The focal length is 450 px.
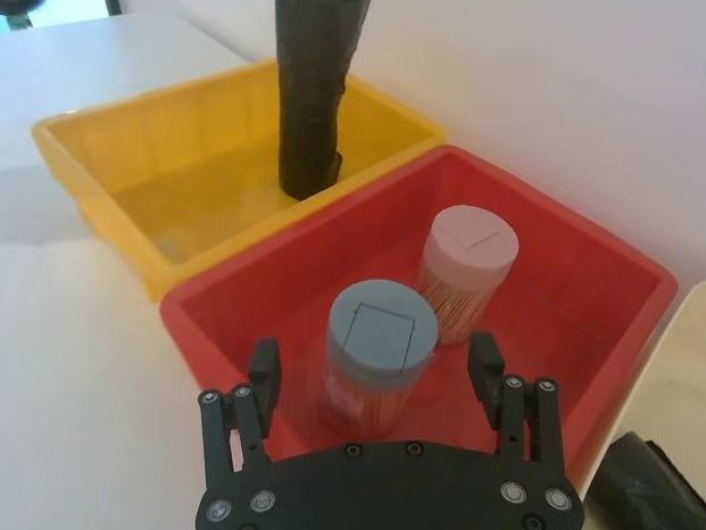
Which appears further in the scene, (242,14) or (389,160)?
(242,14)

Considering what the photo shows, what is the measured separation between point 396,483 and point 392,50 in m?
0.365

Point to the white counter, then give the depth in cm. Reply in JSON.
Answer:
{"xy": [94, 367], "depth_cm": 25.9}

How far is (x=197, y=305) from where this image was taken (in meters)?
0.220

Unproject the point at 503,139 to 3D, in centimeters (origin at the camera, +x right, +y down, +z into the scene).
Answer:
(11.8, -9.9, 34.8)

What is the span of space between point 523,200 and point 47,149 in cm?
31.0

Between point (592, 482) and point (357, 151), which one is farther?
point (357, 151)

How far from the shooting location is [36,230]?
0.324 metres

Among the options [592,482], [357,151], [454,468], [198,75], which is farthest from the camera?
[198,75]

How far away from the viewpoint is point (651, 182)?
0.933 feet

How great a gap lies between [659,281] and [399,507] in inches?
9.26

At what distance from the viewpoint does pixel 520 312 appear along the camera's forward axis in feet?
1.034

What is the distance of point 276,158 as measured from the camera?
0.409 m

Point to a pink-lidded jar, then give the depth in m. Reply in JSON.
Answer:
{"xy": [467, 270], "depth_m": 0.234}

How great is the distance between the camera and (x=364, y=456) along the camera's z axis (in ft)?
0.370

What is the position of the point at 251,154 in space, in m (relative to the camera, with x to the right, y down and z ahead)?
(-0.093, -0.101, 0.409)

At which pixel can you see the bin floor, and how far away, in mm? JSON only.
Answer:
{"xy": [208, 196], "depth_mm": 365}

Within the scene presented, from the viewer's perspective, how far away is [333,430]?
0.248 meters

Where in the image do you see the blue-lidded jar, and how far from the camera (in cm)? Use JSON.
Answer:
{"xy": [380, 355], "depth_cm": 18.8}

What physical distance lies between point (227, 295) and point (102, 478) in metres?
0.110

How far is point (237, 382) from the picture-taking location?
189mm
